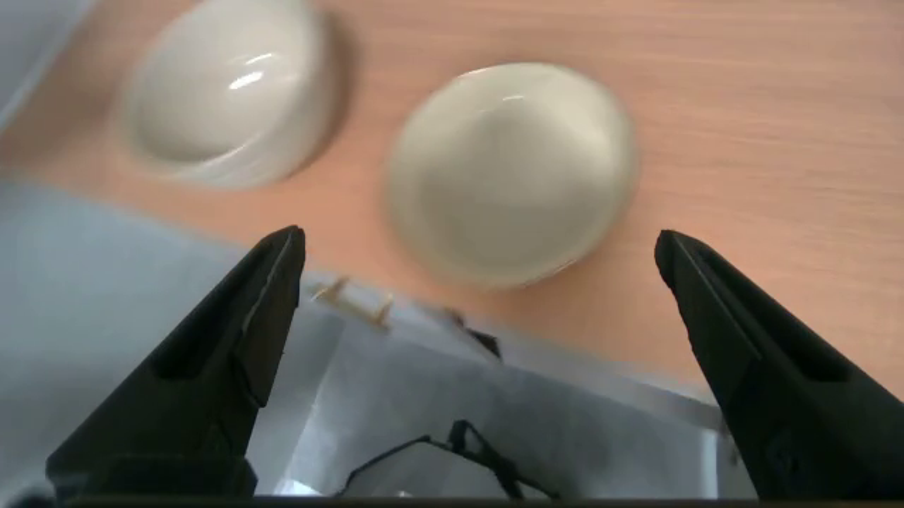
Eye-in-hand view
Assuming x increases rightward, does the deeper cream bowl at pixel (226,92) have a smaller x-coordinate than the image's centre pixel?

Yes

After a pan to centre the deeper cream bowl at pixel (226,92) that goes twice as far as needed, on which side of centre does the deeper cream bowl at pixel (226,92) end up, right or left?

Right

